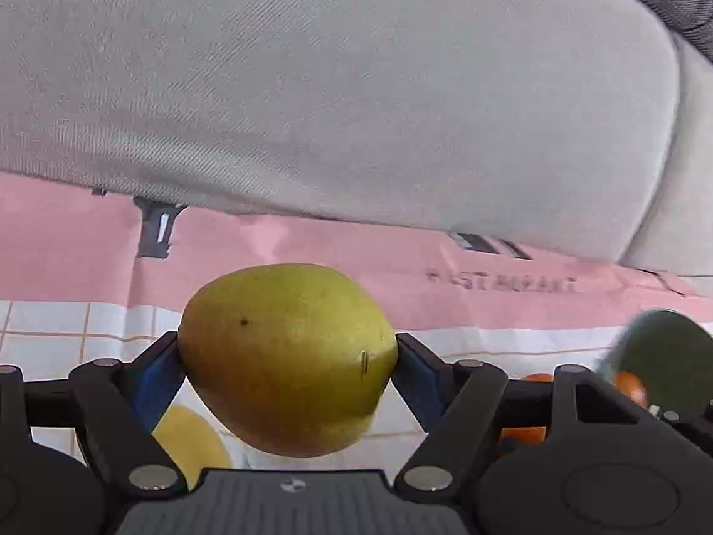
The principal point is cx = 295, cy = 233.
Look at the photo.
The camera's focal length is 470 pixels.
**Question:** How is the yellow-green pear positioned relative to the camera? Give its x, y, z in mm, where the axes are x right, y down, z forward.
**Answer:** -1, 32, 112

